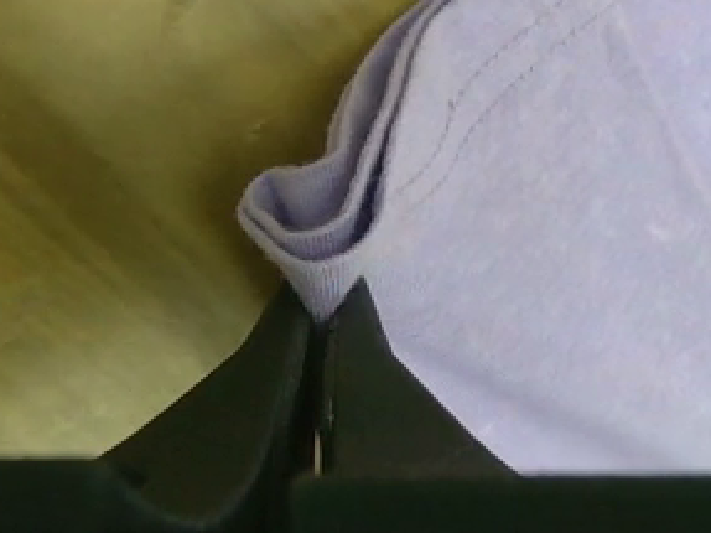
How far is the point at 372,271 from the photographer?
0.167 metres

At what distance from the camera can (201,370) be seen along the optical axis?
0.176m

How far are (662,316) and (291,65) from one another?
0.306ft

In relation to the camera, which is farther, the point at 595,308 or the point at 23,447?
the point at 595,308

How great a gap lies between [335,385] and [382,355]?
1.1cm

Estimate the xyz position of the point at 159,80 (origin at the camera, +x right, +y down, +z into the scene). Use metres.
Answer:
(-0.032, -0.030, 0.157)

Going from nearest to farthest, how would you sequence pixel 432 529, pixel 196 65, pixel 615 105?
pixel 432 529 → pixel 196 65 → pixel 615 105

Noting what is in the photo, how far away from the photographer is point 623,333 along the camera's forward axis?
0.197 m

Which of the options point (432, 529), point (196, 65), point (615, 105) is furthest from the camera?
point (615, 105)

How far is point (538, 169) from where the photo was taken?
18.0 cm

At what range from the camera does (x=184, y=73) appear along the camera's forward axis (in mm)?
158

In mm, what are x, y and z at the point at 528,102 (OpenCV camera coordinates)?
(32, -30, 176)

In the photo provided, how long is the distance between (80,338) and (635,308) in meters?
0.107

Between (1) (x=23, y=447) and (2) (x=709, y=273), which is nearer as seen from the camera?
(1) (x=23, y=447)

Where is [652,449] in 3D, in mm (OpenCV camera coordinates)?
(64, 39, 211)

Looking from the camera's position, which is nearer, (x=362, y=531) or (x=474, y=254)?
(x=362, y=531)

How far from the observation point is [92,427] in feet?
0.560

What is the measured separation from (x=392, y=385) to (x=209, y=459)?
25mm

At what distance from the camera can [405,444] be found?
8.5 centimetres

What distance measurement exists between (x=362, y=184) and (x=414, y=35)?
29 mm

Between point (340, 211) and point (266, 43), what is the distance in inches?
1.29

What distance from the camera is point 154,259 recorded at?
16.6 centimetres

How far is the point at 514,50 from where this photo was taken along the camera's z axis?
173mm
